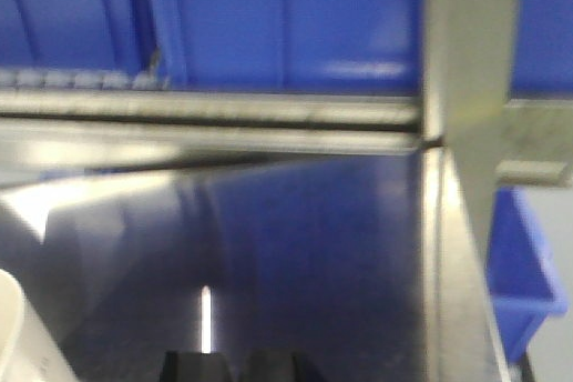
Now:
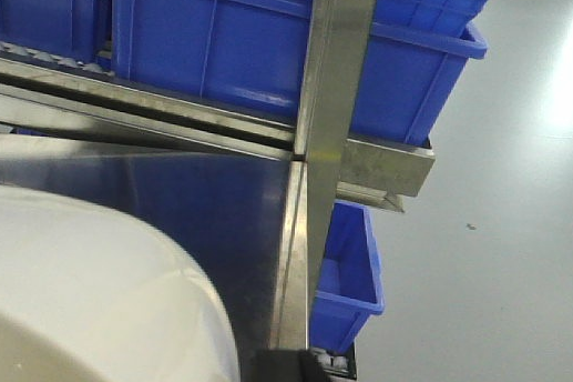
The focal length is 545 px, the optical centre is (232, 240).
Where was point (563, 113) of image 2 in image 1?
out of view
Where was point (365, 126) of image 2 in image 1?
[523, 77]
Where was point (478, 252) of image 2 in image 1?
out of view
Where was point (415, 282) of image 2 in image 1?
out of view
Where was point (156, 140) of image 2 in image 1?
[233, 155]
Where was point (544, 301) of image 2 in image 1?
out of view
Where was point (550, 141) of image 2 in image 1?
out of view
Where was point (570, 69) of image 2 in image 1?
out of view
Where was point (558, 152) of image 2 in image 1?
out of view
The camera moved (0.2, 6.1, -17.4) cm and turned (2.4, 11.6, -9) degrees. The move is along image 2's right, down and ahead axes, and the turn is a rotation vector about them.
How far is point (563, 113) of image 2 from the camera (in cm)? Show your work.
Match in image 1: out of view, so can't triangulate
Depth ≈ 246.7 cm
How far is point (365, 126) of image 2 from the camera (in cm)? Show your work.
Match in image 1: (523, 77)
Lens distortion: small
Without the rotation = (523, 77) rotated by (-2.4, -11.6, 9) degrees = (409, 149)
Shift in x = 409 − 365 = 44 px
Pixels from centre = 409 − 232 = 177 px
Depth = (focal length × move right − pixels from centre × move ahead) ÷ shift = (545 × 0.2 − 177 × (-17.4)) ÷ 44 = (109 − (-3079.8)) ÷ 44 = 3188.8 ÷ 44 = 72.5 cm
